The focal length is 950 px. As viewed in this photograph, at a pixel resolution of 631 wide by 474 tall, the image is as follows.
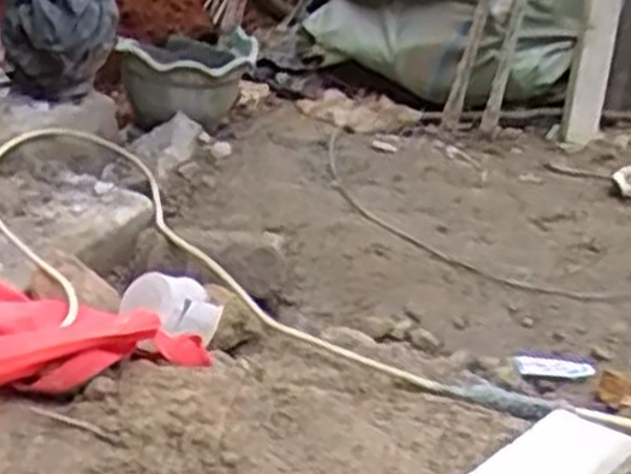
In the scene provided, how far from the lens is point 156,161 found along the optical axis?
1559mm

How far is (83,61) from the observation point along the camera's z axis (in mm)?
1472

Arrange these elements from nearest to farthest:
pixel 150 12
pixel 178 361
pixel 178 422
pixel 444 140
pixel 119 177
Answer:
pixel 178 422 → pixel 178 361 → pixel 119 177 → pixel 444 140 → pixel 150 12

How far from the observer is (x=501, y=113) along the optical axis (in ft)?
5.953

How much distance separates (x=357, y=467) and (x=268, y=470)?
0.280 ft

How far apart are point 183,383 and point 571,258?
70.6cm

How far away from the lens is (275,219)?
1415 millimetres

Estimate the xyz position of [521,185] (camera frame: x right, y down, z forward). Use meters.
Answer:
(0.345, -0.086, 1.628)

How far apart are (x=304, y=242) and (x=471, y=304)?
0.858ft

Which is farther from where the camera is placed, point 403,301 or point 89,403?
point 403,301

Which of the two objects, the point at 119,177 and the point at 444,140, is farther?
the point at 444,140

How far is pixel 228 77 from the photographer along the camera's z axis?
5.403 ft

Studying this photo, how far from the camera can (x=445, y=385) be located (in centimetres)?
105.7

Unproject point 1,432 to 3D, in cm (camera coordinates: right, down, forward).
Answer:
(-29.2, 18.2, 86.8)

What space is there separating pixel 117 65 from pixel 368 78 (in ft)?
1.849

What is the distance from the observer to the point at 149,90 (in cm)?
163.2

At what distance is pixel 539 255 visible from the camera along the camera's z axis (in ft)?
4.748

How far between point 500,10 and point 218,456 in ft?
3.878

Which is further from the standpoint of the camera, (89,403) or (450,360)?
(450,360)

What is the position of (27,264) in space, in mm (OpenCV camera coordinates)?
(-365, 34, 1184)

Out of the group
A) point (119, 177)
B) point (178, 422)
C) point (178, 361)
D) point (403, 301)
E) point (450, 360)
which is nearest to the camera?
point (178, 422)

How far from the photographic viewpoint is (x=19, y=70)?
1.471 meters

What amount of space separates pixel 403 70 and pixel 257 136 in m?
0.389
